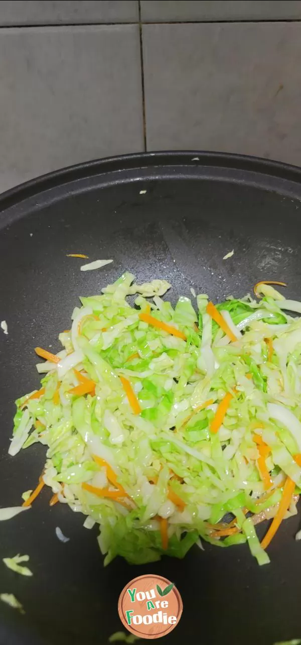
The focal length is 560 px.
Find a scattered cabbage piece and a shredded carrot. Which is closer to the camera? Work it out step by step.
Scattered cabbage piece: pixel (151, 288), depth ≈ 56.1 cm
Shredded carrot: pixel (280, 511), depth ≈ 45.0 cm
Compare the depths: 45.0 < 56.1
Closer: shredded carrot
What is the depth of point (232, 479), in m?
0.470
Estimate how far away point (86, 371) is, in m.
0.515
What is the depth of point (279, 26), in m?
0.513
